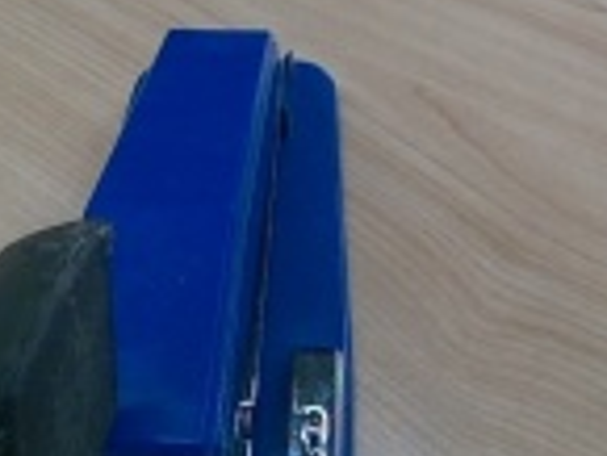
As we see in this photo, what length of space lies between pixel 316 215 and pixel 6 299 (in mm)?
111

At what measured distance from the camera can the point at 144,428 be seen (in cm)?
9.5

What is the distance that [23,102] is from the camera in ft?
0.749

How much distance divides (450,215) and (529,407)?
4.9 cm

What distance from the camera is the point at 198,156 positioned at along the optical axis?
0.477 ft

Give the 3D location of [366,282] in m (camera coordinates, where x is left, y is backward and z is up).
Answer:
(-0.013, -0.191, -0.011)

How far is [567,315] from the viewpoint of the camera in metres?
0.185

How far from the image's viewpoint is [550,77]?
9.07 inches

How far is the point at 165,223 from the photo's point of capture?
0.131 meters

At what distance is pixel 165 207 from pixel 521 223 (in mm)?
95

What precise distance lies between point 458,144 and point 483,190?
0.051ft

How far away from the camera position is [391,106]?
0.736 ft

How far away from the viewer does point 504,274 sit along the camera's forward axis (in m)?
0.192

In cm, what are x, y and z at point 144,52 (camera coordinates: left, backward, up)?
(4.2, -23.9, 4.6)

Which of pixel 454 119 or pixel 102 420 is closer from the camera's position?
pixel 102 420

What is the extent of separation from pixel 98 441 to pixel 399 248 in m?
0.117

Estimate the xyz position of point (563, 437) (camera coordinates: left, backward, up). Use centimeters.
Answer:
(-4.8, -16.8, -3.9)

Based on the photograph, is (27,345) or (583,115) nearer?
(27,345)

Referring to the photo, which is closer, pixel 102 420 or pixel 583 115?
pixel 102 420

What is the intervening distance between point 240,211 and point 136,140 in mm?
28

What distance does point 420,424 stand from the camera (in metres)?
0.170
